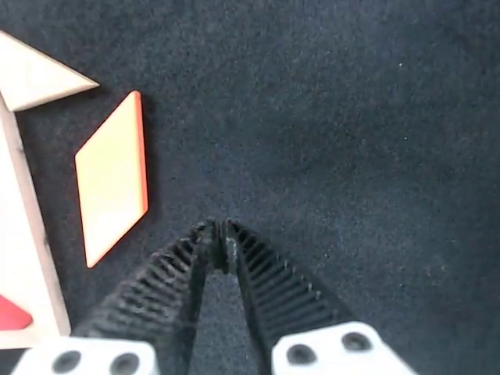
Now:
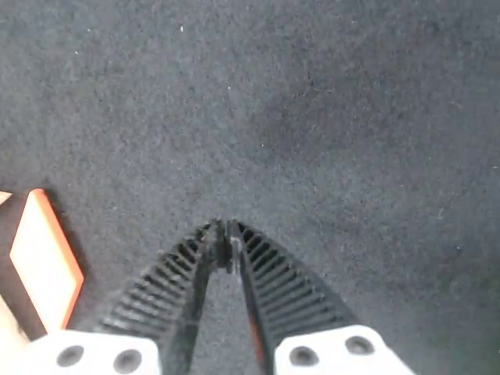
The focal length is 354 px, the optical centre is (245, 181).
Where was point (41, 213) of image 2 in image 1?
[134, 121]
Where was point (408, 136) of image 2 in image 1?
out of view
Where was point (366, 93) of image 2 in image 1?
out of view
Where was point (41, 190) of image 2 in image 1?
[139, 94]
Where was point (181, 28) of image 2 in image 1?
out of view
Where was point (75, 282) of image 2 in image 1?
[141, 210]
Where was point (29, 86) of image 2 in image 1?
out of view
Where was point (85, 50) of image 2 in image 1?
out of view
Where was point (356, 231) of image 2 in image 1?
[450, 259]
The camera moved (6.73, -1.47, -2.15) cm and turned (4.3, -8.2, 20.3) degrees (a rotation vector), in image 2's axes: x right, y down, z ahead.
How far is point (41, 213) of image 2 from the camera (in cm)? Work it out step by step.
Match in image 1: (134, 121)
Lens distortion: small
With the camera's turn undone = (134, 121) rotated by (-4.3, 8.2, -20.3) degrees = (179, 181)
Parallax in x = 179 - 41 = 138 px
Pixels from centre = 179 - 245 = -66 px
Depth = (focal length · move right - pixels from centre · move ahead) / parallax = (354 · 6.73 - (-66) · (-2.15)) / 138 = (2382.42 - 141.9) / 138 = 2240.52 / 138 = 16.2 cm
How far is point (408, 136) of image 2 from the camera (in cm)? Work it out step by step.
Match in image 1: out of view, so can't triangulate
Depth by eye ≈ 15.1 cm
